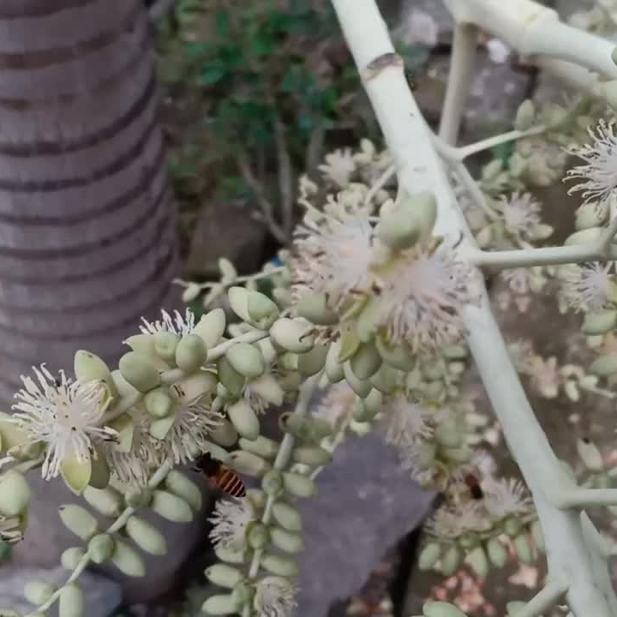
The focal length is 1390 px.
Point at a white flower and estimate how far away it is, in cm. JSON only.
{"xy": [62, 417], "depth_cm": 23.0}
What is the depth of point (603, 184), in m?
0.26
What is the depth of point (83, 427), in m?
0.23
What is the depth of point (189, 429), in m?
0.24
